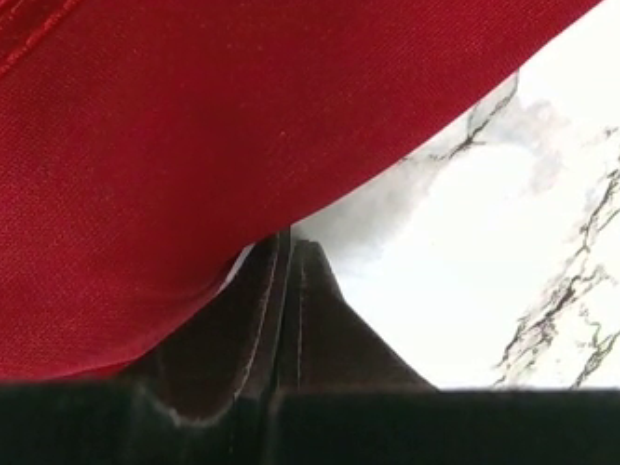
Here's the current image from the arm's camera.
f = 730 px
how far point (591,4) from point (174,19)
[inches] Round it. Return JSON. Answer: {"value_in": 3}
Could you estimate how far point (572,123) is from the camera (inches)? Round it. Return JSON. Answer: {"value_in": 6}
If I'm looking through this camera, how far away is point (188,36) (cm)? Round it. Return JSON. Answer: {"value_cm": 11}
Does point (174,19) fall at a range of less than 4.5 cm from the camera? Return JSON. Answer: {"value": false}
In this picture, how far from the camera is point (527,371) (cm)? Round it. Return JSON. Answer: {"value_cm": 18}
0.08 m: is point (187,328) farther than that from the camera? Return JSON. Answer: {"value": true}
